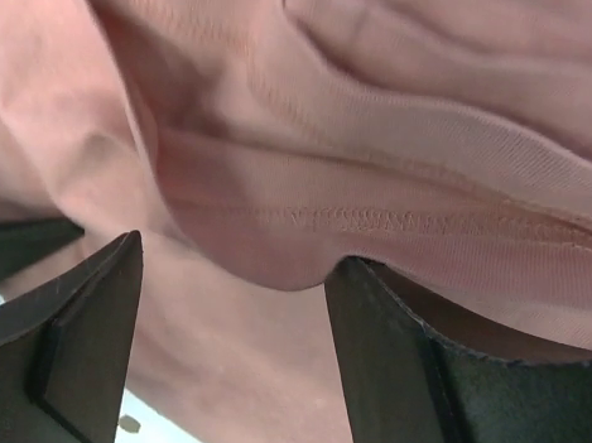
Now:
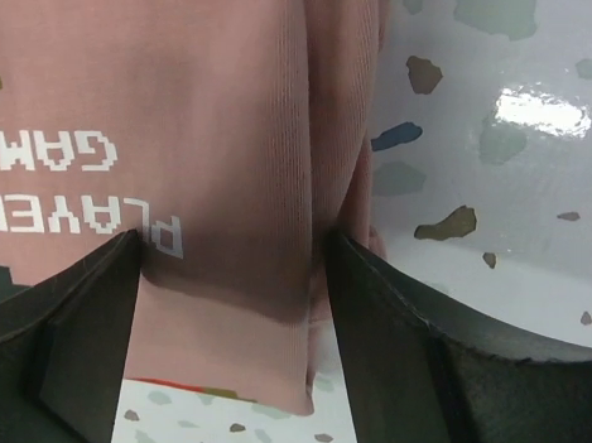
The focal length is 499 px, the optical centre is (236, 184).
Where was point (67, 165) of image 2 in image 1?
out of view
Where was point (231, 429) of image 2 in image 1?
out of view
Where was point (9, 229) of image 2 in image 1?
out of view
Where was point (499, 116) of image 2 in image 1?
out of view
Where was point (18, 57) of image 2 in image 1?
out of view
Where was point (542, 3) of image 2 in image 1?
out of view
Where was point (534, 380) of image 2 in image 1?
on the gripper
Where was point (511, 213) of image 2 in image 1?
out of view
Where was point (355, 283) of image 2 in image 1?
on the gripper
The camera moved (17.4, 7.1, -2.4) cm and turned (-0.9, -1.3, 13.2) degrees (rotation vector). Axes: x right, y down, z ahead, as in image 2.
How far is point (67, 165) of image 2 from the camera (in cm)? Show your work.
Same point in image 1: out of view, so can't triangulate
Depth ≈ 14.5 cm
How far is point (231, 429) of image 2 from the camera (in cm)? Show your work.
Same point in image 1: out of view, so can't triangulate
Depth ≈ 24.7 cm
